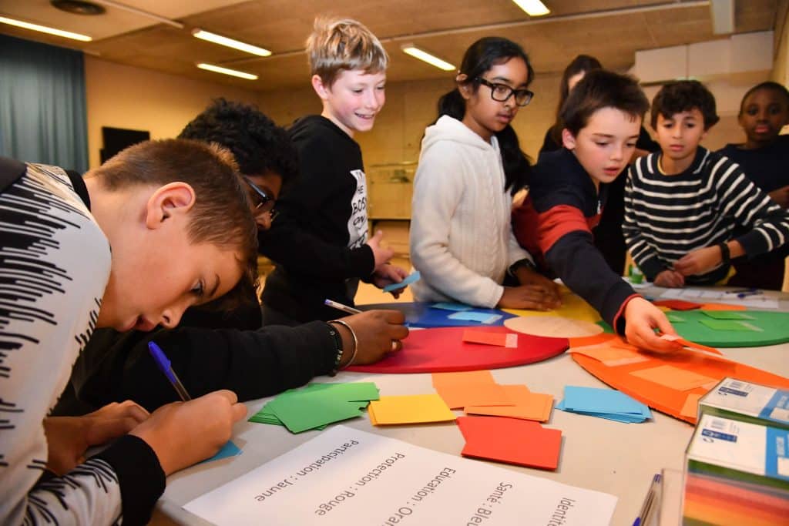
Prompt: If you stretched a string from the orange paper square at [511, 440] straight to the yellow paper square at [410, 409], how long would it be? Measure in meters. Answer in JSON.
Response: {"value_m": 0.114}

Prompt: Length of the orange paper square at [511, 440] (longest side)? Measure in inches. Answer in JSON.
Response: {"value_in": 3.7}

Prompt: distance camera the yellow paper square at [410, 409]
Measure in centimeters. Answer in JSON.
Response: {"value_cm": 71.2}

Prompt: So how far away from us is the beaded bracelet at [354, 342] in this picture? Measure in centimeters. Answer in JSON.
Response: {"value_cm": 85.9}

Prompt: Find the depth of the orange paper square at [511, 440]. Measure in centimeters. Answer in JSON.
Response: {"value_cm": 64.6}

